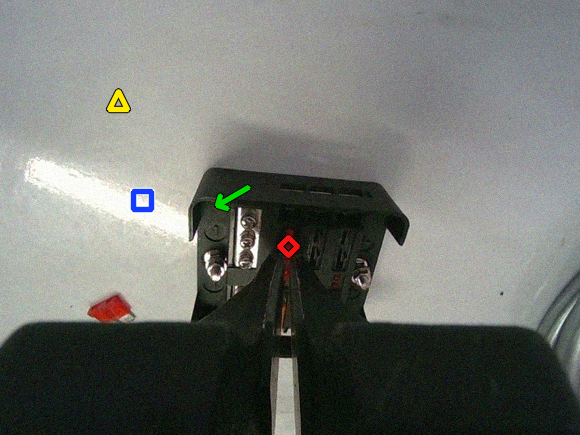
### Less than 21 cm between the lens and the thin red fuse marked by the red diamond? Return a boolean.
true

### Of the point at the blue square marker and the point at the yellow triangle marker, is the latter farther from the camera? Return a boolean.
false

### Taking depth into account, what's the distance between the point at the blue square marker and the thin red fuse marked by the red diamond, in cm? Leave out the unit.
7.3

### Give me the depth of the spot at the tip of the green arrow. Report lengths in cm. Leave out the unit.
14.5

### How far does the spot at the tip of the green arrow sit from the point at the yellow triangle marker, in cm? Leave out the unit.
5.9

